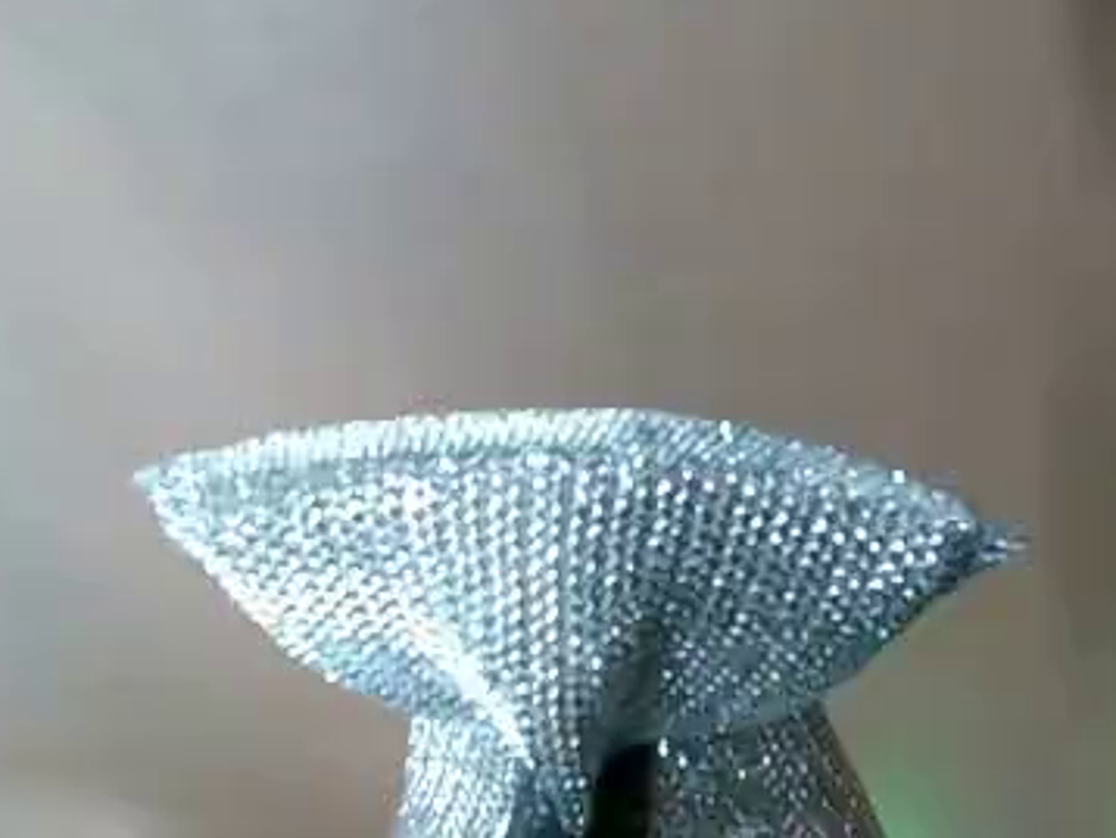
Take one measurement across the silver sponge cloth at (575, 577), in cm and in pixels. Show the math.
True span ≈ 4.4 cm
Endpoints: (565, 828), (582, 411)
Apparent span = √((582 − 565)² + (828 − 411)²) = 417 px
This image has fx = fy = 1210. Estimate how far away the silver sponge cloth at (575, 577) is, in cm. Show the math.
Distance from the camera = focal length × true span ÷ apparent span = 1210 × 4.4 ÷ 417 = 12.8 cm
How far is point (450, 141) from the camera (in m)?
0.261
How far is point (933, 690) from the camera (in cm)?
39.5
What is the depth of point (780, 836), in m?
0.144
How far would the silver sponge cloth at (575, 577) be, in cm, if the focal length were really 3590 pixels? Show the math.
Distance from the camera = focal length × true span ÷ apparent span = 3590 × 4.4 ÷ 417 = 37.9 cm
